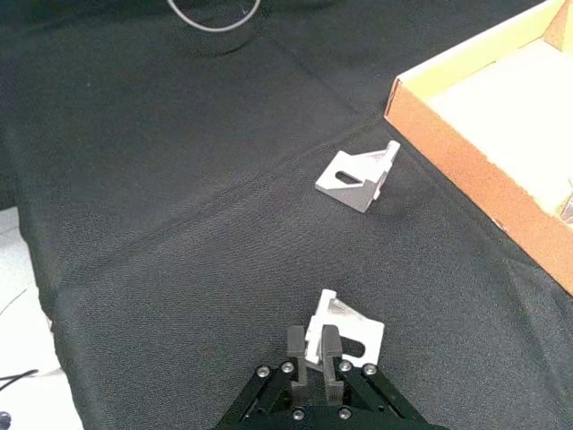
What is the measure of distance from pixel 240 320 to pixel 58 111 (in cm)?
22.6

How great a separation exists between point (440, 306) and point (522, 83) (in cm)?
22.5

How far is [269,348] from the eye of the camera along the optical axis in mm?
199

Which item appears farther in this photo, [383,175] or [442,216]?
[442,216]

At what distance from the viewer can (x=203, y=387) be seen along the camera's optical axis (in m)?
0.189

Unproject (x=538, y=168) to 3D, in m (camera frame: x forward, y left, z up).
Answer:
(0.261, -0.189, 0.035)

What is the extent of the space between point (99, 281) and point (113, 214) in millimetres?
47

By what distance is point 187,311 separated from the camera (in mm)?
208

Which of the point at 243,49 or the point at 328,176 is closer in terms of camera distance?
the point at 328,176

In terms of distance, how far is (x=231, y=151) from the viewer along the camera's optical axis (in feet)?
0.869

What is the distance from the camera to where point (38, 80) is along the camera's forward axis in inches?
11.75

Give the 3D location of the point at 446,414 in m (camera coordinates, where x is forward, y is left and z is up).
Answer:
(0.185, -0.085, -0.105)

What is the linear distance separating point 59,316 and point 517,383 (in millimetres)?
264

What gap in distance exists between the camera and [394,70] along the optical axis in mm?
312

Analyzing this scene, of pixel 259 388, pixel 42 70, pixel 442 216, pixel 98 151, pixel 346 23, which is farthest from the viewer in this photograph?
pixel 346 23

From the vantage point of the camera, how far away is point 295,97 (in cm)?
29.3

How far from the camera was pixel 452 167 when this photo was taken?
0.247 m

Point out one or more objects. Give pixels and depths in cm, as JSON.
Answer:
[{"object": "tan box", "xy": [474, 170], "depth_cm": 23.2}]
